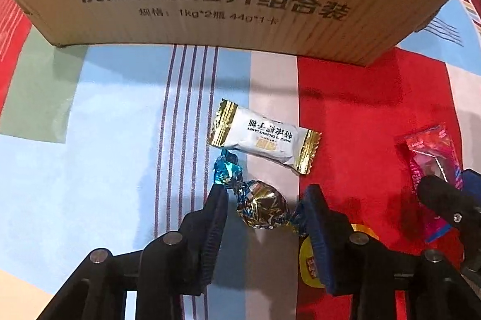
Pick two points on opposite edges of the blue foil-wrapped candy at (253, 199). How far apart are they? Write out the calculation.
Actual size ≈ 4.6 cm
Edge pixels: (215, 161), (280, 225)
Size in pixels = √((280 − 215)² + (225 − 161)²) = 91 px
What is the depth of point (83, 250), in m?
0.10
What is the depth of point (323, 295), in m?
0.13
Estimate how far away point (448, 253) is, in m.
0.15
